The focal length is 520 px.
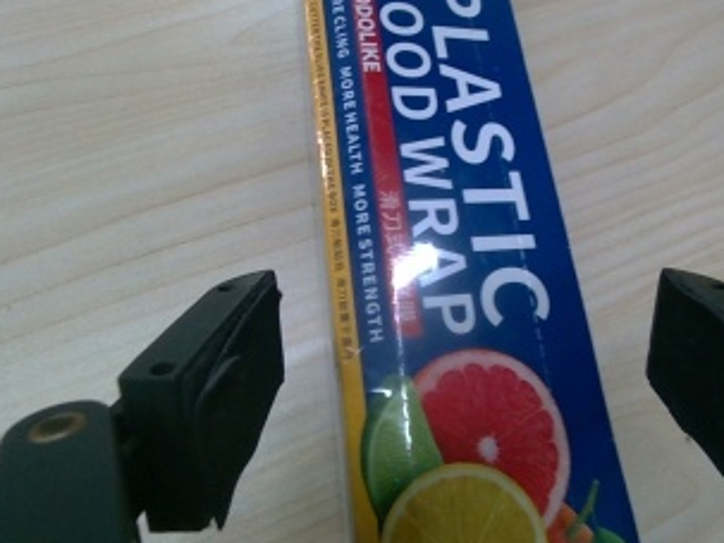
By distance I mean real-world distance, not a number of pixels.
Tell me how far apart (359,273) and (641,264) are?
110 mm

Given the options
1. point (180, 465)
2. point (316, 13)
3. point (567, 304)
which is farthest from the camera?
point (316, 13)

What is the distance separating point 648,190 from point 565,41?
0.208 ft

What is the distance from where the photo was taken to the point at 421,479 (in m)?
0.086

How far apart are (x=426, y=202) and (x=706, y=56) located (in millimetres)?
161

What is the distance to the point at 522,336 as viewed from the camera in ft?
0.308

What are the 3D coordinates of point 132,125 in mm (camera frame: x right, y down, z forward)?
(-70, -45, 166)

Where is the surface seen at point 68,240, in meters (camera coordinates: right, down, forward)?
(-0.082, -0.009, 0.155)

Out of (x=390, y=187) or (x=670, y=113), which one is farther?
(x=670, y=113)

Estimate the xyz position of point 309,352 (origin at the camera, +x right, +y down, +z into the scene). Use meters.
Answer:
(-0.014, 0.023, 0.148)

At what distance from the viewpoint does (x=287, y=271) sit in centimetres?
15.4

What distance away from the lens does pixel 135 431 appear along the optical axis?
6.7 cm

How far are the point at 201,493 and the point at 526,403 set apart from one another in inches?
2.14

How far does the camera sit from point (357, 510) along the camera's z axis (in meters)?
0.086

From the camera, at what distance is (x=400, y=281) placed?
0.096 metres

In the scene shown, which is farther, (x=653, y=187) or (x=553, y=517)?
(x=653, y=187)

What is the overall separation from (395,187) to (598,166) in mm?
101

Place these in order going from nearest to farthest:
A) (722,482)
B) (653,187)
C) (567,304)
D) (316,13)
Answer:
(567,304), (316,13), (722,482), (653,187)

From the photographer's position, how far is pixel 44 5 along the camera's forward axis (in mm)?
177

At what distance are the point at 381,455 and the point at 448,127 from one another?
0.066 meters

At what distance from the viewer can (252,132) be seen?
0.548 feet

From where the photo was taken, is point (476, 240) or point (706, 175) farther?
point (706, 175)

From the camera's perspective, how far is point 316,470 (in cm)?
13.8
